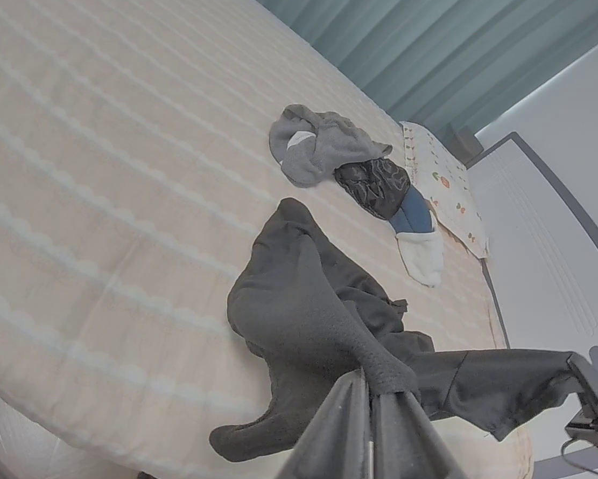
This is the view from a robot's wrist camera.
nearest pick (pixel column 124, row 117, pixel column 461, row 13) - Pixel column 124, row 117
pixel column 540, row 200 observed depth - 0.808 meters
depth reading for pixel column 519, row 449 - 0.445 meters
more distant of pixel column 430, row 141 / pixel column 282, row 88 - Pixel column 430, row 141
depth to pixel column 424, row 147 - 1.034 meters
line length pixel column 461, row 13 to pixel column 124, row 117 - 1.635 meters
